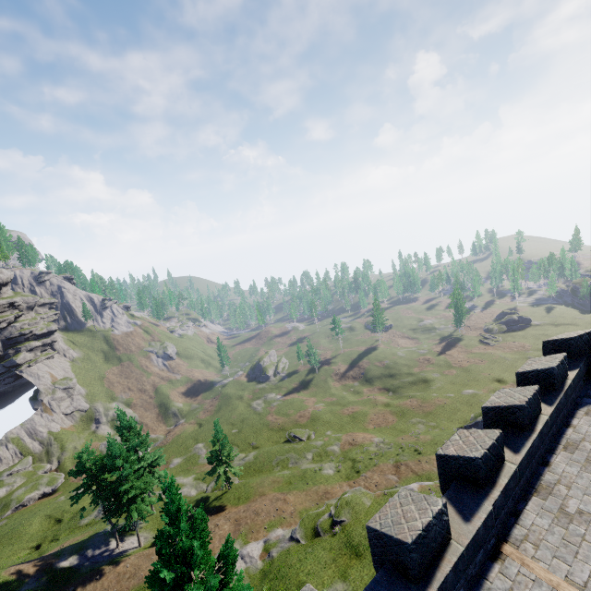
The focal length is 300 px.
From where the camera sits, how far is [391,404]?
6128 centimetres

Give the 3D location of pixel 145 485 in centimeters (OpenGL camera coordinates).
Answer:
(-1610, -2036, -3170)

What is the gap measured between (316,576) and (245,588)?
14021mm

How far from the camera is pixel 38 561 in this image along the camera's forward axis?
30328mm

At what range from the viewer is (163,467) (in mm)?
54969

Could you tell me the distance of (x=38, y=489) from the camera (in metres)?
50.1

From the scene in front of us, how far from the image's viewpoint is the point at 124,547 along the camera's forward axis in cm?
3291

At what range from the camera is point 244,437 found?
196 feet

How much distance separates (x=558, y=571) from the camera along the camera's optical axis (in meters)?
6.37

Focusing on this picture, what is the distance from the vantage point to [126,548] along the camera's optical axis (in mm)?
32688

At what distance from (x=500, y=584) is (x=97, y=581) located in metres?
38.0

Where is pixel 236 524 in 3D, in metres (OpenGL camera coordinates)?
(-6.55, -25.55, -33.03)

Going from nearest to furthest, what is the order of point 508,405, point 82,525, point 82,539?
point 508,405 < point 82,539 < point 82,525

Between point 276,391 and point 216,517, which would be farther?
point 276,391

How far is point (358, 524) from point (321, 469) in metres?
16.0

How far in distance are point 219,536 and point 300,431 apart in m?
23.9

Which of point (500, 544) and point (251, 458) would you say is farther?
point (251, 458)

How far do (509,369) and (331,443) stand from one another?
44.7m

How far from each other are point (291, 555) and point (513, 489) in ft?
81.5

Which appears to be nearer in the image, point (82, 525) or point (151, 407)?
point (82, 525)

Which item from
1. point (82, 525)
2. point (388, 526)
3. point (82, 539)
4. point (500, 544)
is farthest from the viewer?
point (82, 525)

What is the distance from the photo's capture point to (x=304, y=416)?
62.7 meters

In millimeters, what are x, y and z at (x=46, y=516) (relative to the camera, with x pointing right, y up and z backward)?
(-37030, -32908, -43969)
